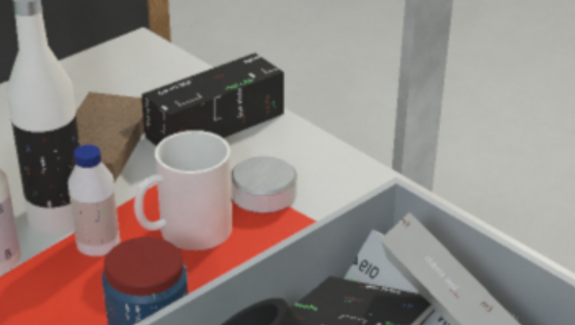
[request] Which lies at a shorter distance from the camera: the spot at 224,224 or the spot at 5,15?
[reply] The spot at 224,224 sits closer.
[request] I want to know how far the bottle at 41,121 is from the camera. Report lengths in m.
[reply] Somewhere near 1.27 m.
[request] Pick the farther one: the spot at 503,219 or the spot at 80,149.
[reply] the spot at 503,219
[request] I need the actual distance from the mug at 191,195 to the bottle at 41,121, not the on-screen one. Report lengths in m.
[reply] ~0.19 m
